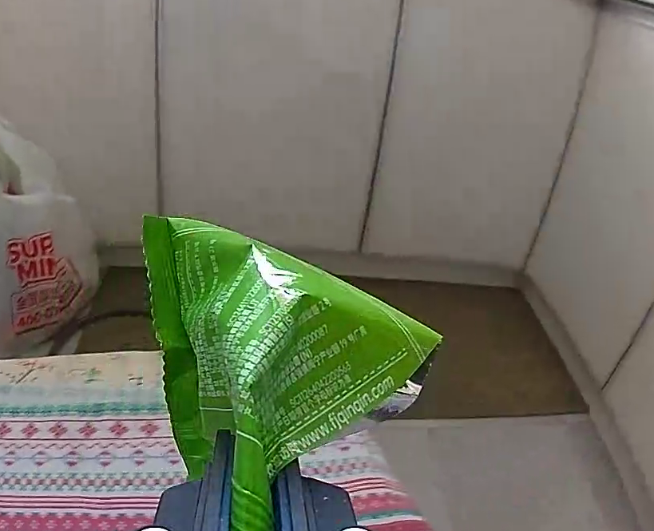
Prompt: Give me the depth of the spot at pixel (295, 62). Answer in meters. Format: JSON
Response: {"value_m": 0.802}

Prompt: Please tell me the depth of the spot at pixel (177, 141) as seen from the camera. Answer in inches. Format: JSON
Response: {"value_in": 33.5}

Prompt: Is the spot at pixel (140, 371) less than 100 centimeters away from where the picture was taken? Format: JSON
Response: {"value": true}

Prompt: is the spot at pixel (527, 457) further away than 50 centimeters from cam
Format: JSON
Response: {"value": true}

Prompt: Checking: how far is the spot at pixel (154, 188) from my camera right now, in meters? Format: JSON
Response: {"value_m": 0.895}

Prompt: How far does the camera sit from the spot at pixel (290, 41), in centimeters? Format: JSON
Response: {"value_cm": 78.2}

